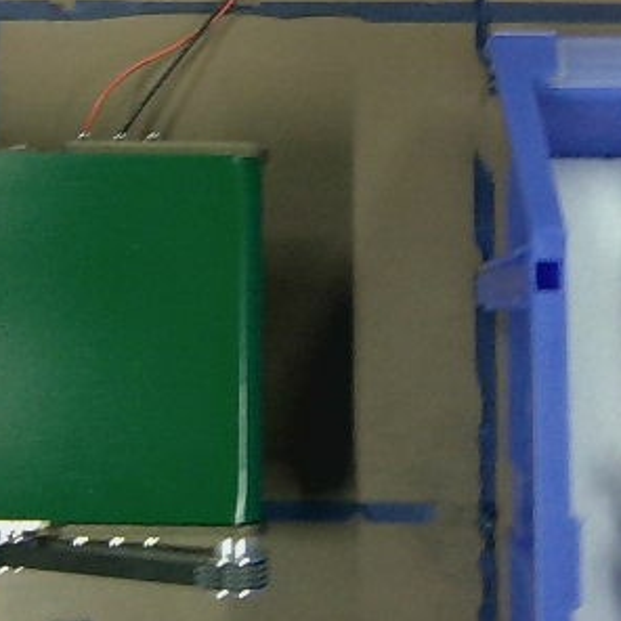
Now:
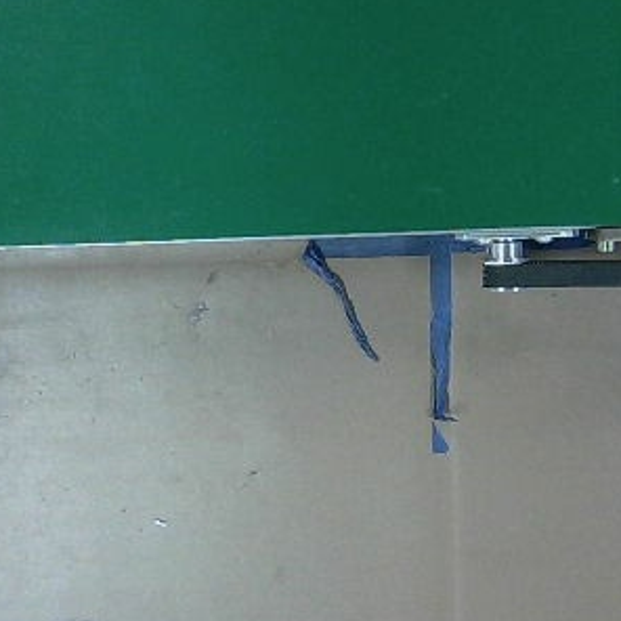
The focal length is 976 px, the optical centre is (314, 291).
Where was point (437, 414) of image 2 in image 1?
out of view
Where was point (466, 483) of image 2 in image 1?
out of view
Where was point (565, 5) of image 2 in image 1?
[42, 303]
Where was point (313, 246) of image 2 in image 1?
out of view
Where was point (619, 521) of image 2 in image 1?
out of view
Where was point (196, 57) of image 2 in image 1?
out of view
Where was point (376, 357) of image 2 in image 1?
out of view
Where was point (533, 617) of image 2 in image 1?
out of view
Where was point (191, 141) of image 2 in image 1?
out of view
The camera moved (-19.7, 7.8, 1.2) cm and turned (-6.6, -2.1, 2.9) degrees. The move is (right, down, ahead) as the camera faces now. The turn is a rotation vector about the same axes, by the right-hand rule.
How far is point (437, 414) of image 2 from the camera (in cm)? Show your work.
Same point in image 1: out of view, so can't triangulate
Depth by eye ≈ 47.8 cm
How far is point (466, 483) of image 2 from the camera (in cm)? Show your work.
Same point in image 1: out of view, so can't triangulate
Depth by eye ≈ 48.0 cm
